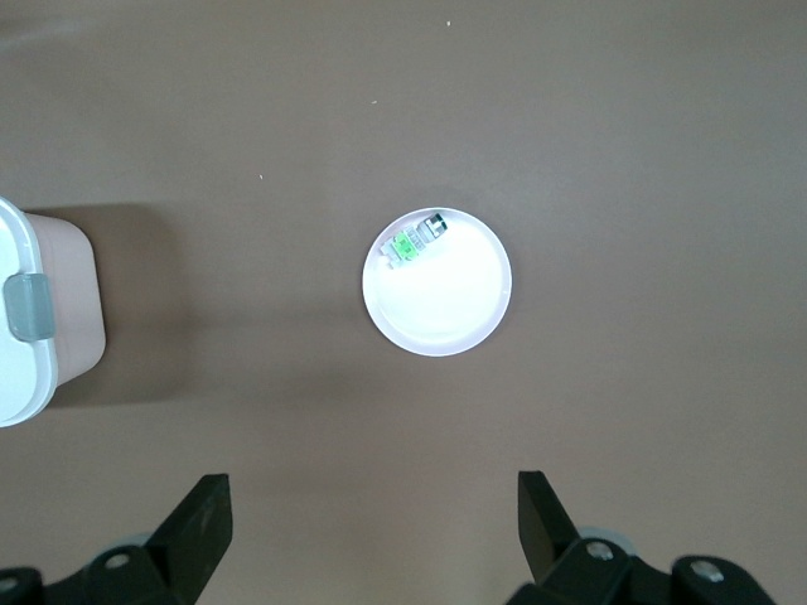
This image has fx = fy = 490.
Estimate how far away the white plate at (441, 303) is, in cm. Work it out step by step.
True span ≈ 18.5 cm
Edge pixels: (363, 282), (511, 282)
Span in the image = 511 - 363 = 148 px
Depth = focal length · true span / span in the image = 490 · 18.5 / 148 = 61.2 cm
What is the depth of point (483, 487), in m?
0.656
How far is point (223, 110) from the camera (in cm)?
59.8
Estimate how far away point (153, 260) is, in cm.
62.1
